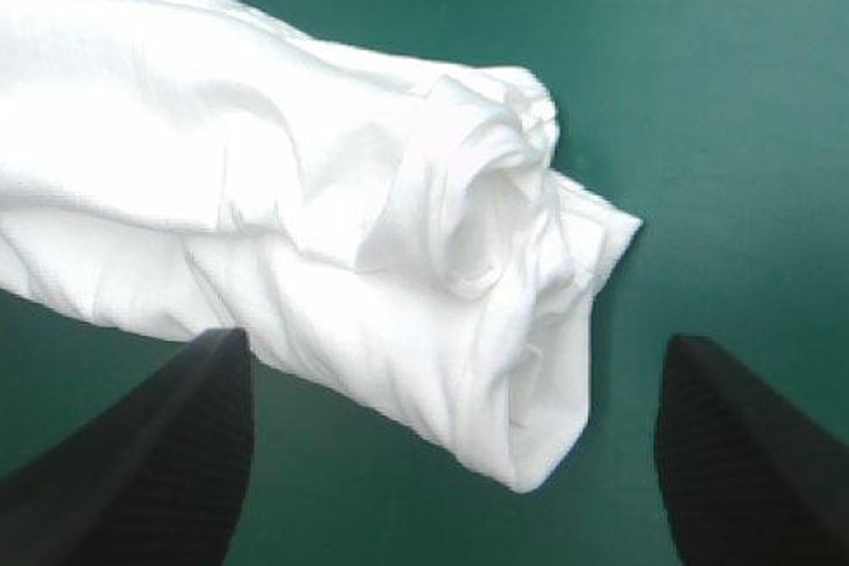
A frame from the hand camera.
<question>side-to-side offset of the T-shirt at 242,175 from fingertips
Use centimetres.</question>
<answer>Close to 5.8 centimetres to the left.</answer>
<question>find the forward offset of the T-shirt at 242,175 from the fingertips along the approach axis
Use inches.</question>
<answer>Around 4.5 inches forward.</answer>
